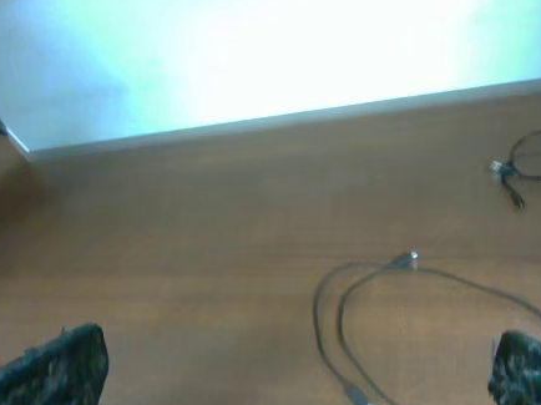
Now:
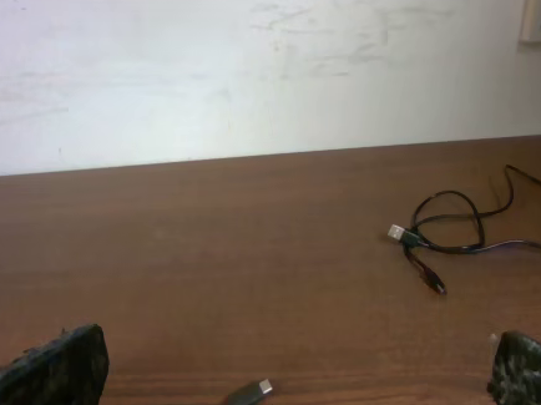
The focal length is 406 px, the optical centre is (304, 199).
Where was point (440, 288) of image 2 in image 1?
[521, 205]
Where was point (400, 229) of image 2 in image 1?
[498, 164]
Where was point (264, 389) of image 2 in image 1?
[415, 258]
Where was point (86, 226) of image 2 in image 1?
[288, 163]
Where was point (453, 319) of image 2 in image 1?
[527, 224]
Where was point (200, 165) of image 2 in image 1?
[350, 111]
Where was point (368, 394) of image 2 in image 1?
[471, 262]
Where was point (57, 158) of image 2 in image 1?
[251, 111]
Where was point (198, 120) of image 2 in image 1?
[347, 77]
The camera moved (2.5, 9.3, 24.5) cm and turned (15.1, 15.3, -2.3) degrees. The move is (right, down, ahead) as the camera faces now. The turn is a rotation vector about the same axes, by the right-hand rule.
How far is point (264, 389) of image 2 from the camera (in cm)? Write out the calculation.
Match in image 1: (415, 258)
Lens distortion: small
Without the rotation = (415, 258) rotated by (-15.1, -15.3, 2.3) degrees = (303, 373)
Shift in x = 303 − 264 = 39 px
Pixels from centre = 303 − 304 = -1 px
Depth = (focal length × move right − pixels from centre × move ahead) / shift = (406 × 2.5 − (-1) × 24.5) / 39 = (1015 − (-24.5)) / 39 = 1039.5 / 39 = 26.7 cm
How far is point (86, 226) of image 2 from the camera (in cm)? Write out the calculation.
Match in image 1: (288, 163)
Lens distortion: small
Without the rotation = (288, 163) rotated by (-15.1, -15.3, 2.3) degrees = (173, 269)
Shift in x = 173 − 86 = 87 px
Pixels from centre = 173 − 304 = -131 px
Depth = (focal length × move right − pixels from centre × move ahead) / shift = (406 × 2.5 − (-131) × 24.5) / 87 = (1015 − (-3209.5)) / 87 = 4224.5 / 87 = 48.6 cm
